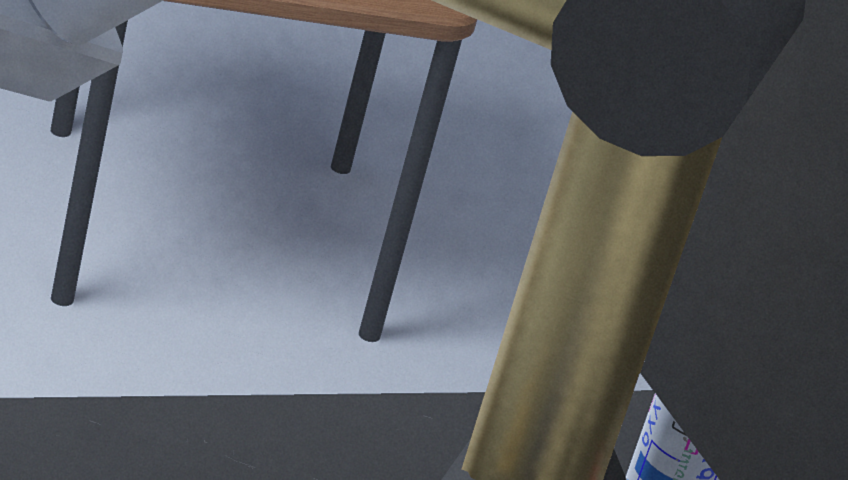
<question>Please report the distance between the lens and point <787, 239>.
1) 0.74 m
2) 4.19 m
3) 2.35 m
4) 1.32 m</question>
<answer>4</answer>
<question>Depth to point <82, 181>, please.
1) 5.59 m
2) 2.98 m
3) 19.65 m
4) 10.48 m</question>
<answer>2</answer>
<question>Which is more close to camera, point <229, 477> or point <363, 144>?
1) point <229, 477>
2) point <363, 144></question>
<answer>1</answer>
<question>Estimate how far from the lens point <641, 443> is.
1) 3.05 m
2) 0.76 m
3) 6.11 m
4) 1.53 m</question>
<answer>4</answer>
<question>Work out how far point <133, 476> is from the camera's viewpoint.
1) 1.51 m
2) 2.84 m</question>
<answer>1</answer>
<question>Distance from camera to point <736, 126>: does it exceed 2.9 m?
1) Yes
2) No</question>
<answer>2</answer>
